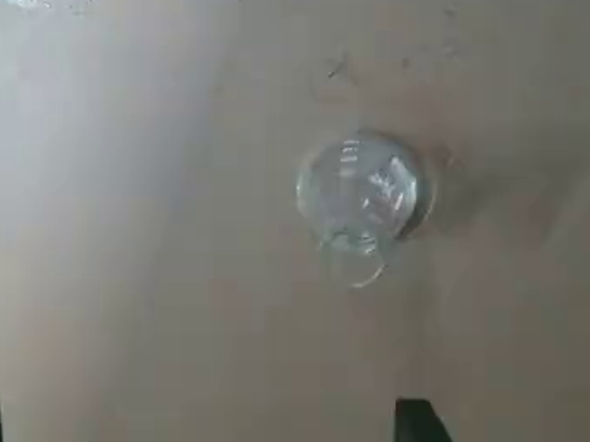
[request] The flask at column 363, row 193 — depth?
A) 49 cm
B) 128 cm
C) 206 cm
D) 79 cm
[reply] A) 49 cm
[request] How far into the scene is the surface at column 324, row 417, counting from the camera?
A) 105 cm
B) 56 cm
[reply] B) 56 cm
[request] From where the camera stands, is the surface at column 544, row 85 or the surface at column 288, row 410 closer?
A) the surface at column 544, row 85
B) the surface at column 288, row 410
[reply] A) the surface at column 544, row 85
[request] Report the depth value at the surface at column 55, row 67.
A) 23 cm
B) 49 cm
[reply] B) 49 cm
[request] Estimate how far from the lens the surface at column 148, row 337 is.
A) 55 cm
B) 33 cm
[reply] A) 55 cm
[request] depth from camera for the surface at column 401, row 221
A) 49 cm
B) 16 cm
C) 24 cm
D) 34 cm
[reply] A) 49 cm
